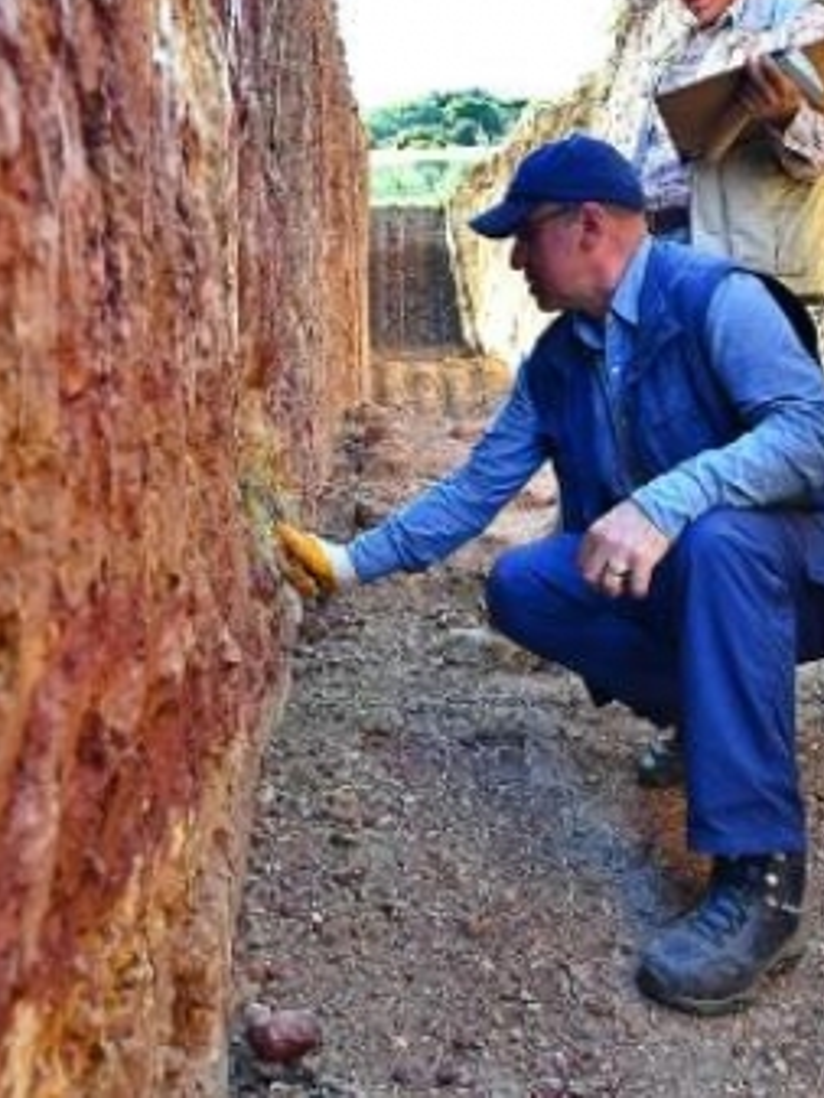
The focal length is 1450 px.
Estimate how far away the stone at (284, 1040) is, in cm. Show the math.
Edge pixels: (245, 1036), (322, 1036)
Real span ≈ 8.2 cm
Span in the image = 322 - 245 = 77 px
Depth = focal length * real span / span in the image = 1450 * 8.2 / 77 = 154.4 cm
